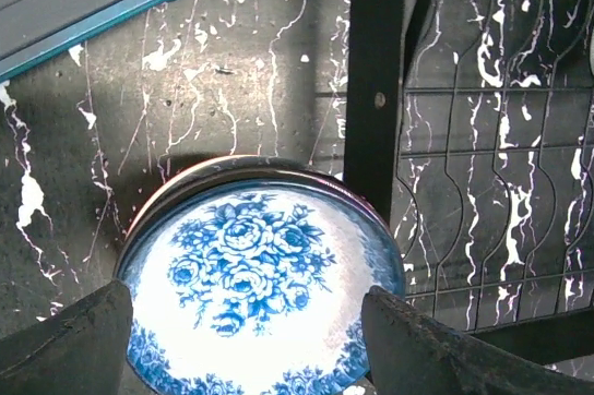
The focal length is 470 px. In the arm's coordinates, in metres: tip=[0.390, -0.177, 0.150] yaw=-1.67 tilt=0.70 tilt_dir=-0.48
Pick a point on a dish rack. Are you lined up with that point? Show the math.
Dish rack: at (522, 172)
Spot straight below the gripper: (199, 238)
Offset right in the picture: about 0.241 m
Offset up in the picture: about 0.018 m
Picture right, in the arm's axes = (cos(yaw), sin(yaw)) = (cos(-1.67), sin(-1.67)) = (-0.099, -0.995)
Picture up, in the arm's axes = (-sin(yaw), cos(yaw)) = (0.995, -0.099)
Move = offset right * picture right + offset up * picture up = 0.241 * (-0.099, -0.995) + 0.018 * (0.995, -0.099) = (-0.006, -0.242) m
Goal = tip + move = (0.390, -0.177) + (-0.006, -0.242) = (0.384, -0.419) m
Distance to move = sqrt((-0.006)^2 + (-0.242)^2) = 0.242 m
Lined up (within 0.02 m)? 0.242 >= 0.02, so no
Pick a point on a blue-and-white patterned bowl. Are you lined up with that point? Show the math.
Blue-and-white patterned bowl: at (259, 251)
Spot straight below the gripper: (199, 238)
Offset right in the picture: about 0.030 m
Offset up in the picture: about -0.010 m
Picture right, in the arm's axes = (cos(yaw), sin(yaw)) = (cos(-1.67), sin(-1.67)) = (-0.099, -0.995)
Picture up, in the arm's axes = (-sin(yaw), cos(yaw)) = (0.995, -0.099)
Move = offset right * picture right + offset up * picture up = 0.030 * (-0.099, -0.995) + (-0.010) * (0.995, -0.099) = (-0.013, -0.029) m
Goal = tip + move = (0.390, -0.177) + (-0.013, -0.029) = (0.377, -0.206) m
Distance to move = sqrt((-0.013)^2 + (-0.029)^2) = 0.032 m
Lined up (within 0.02 m)? 0.032 >= 0.02, so no
